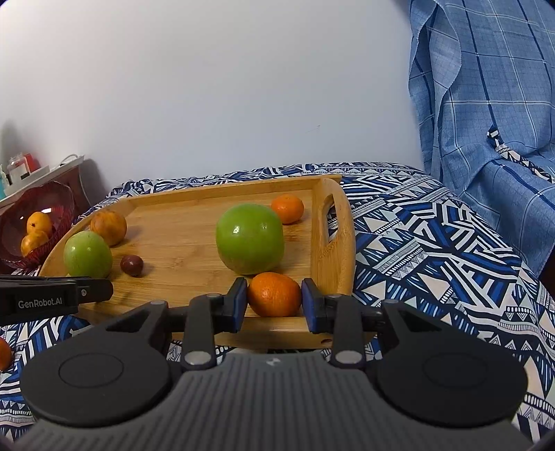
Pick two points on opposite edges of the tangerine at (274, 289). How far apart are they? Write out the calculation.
Actual size ≈ 2.8 cm
Edges: (274, 272), (274, 317)
Apparent size = 317 - 272 = 45 px
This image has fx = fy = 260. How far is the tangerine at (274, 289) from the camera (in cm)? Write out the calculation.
Distance from the camera = focal length * actual size / apparent size = 260 * 2.8 / 45 = 16.2 cm
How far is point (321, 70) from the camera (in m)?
0.507
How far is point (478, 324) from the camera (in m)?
0.139
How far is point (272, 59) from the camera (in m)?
0.503
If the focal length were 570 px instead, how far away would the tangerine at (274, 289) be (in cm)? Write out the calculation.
Distance from the camera = focal length * actual size / apparent size = 570 * 2.8 / 45 = 35.5 cm
